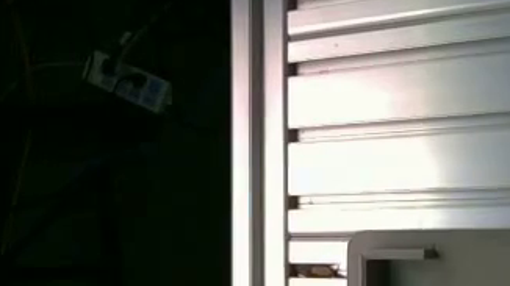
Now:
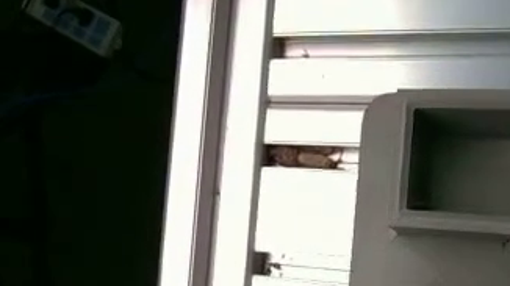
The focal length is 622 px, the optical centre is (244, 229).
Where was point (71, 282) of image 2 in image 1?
out of view
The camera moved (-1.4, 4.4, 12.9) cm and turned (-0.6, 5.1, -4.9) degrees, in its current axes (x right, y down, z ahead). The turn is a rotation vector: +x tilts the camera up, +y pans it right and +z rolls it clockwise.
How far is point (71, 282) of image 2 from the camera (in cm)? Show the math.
Match in image 1: out of view, so can't triangulate
Depth ≈ 112.9 cm
